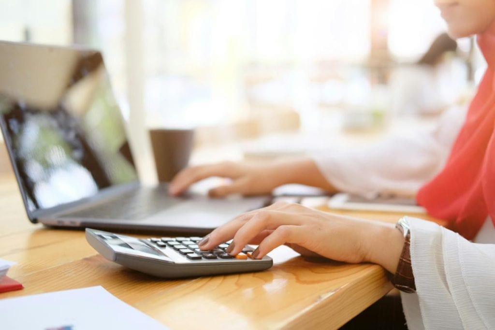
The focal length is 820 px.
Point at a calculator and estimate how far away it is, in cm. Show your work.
Position in the image: (173, 254)
Edge pixels: (90, 244), (269, 266)
Apparent size = √((269 − 90)² + (266 − 244)²) = 180 px
True size ≈ 16.7 cm
Depth = focal length × true size ÷ apparent size = 820 × 16.7 ÷ 180 = 76.1 cm
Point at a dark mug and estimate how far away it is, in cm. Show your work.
Position in the image: (170, 150)
Edge pixels: (164, 181), (176, 129)
Apparent size = √((176 − 164)² + (181 − 129)²) = 53 px
True size ≈ 7.9 cm
Depth = focal length × true size ÷ apparent size = 820 × 7.9 ÷ 53 = 122.2 cm
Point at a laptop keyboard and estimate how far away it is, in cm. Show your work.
Position in the image: (130, 206)
Edge pixels: (64, 214), (182, 200)
Apparent size = √((182 − 64)² + (214 − 200)²) = 119 px
True size ≈ 14.5 cm
Depth = focal length × true size ÷ apparent size = 820 × 14.5 ÷ 119 = 99.9 cm
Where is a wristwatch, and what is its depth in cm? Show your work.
Position in the image: (405, 261)
Edge pixels: (404, 217), (405, 292)
Apparent size = √((405 − 404)² + (292 − 217)²) = 75 px
True size ≈ 7.3 cm
Depth = focal length × true size ÷ apparent size = 820 × 7.3 ÷ 75 = 79.8 cm
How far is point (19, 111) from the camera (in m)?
0.932
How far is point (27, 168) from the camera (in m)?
0.914
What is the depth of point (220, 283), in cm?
74.1
